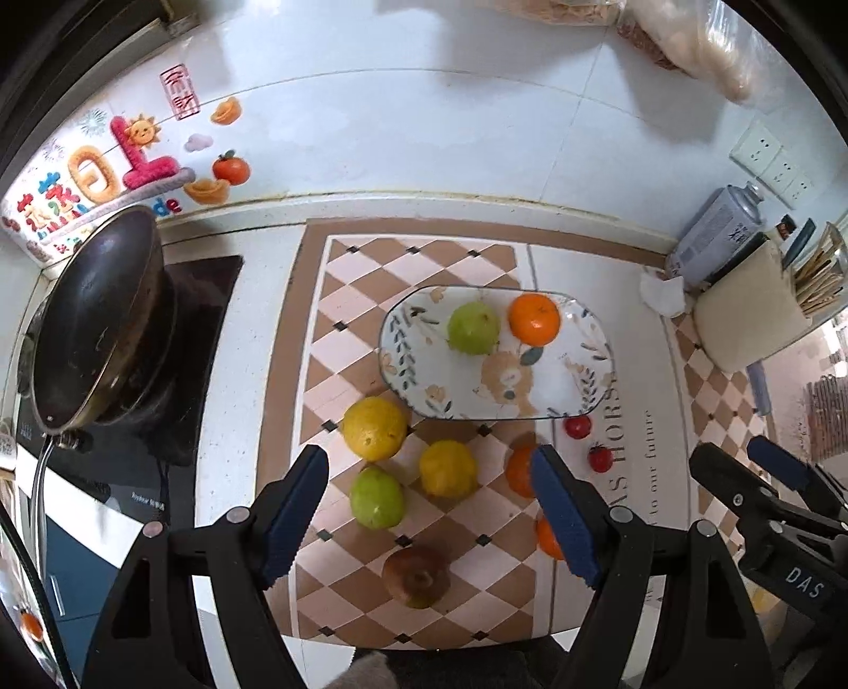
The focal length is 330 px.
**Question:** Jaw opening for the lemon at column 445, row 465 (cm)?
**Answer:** Just about 5.3 cm.

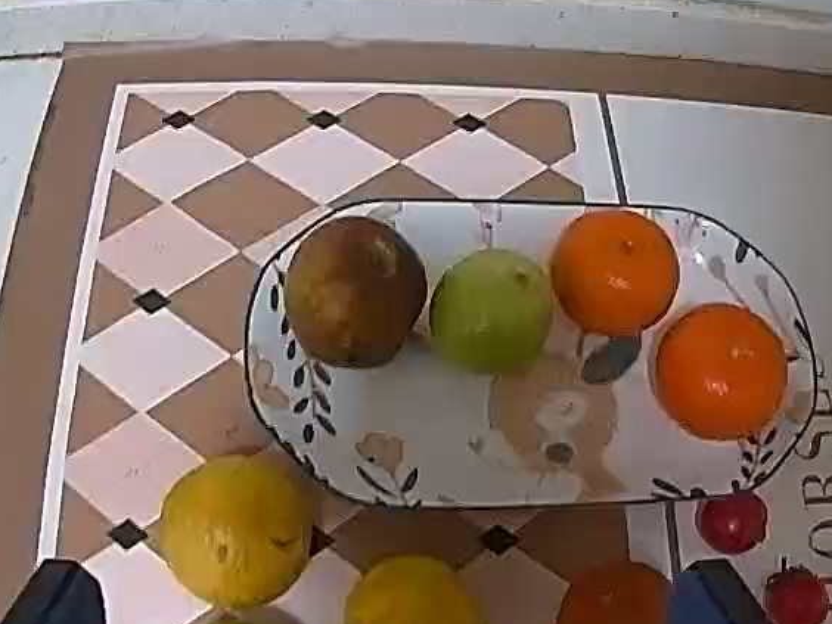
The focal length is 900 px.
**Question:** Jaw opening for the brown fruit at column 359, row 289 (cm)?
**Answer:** Just about 6.1 cm.

